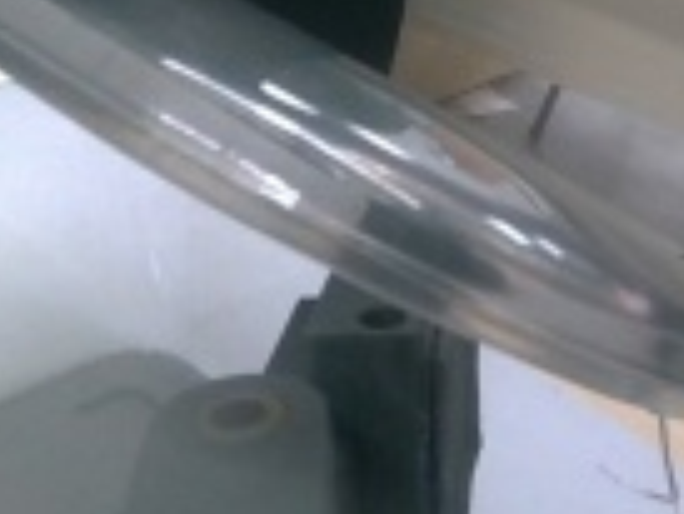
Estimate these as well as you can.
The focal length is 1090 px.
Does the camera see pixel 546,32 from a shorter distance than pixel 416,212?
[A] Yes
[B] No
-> [B] No
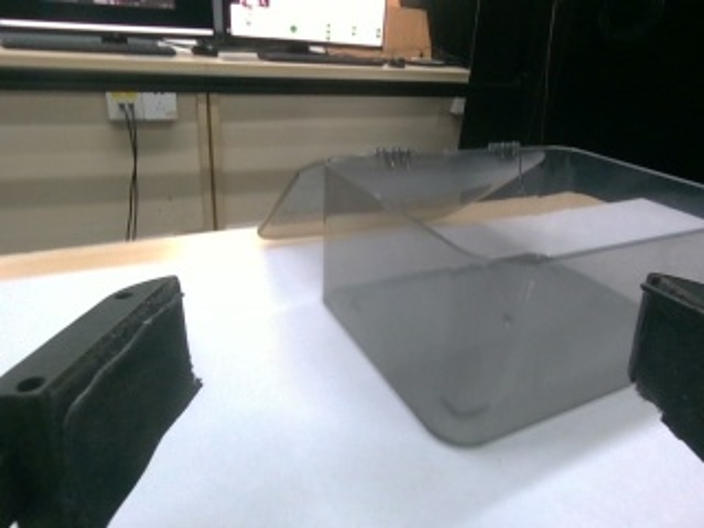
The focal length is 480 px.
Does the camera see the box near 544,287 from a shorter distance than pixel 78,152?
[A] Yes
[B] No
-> [A] Yes
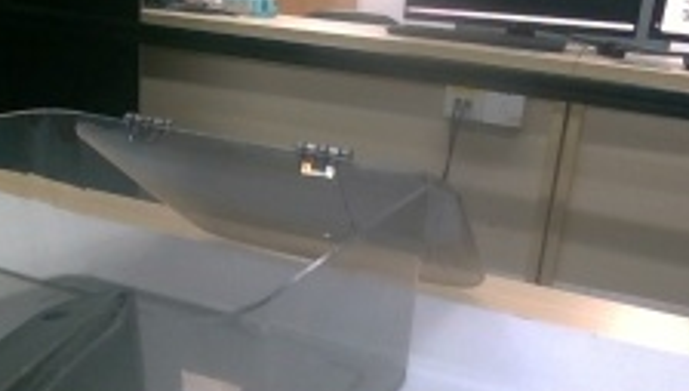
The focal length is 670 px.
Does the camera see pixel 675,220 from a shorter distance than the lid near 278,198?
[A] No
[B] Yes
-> [A] No
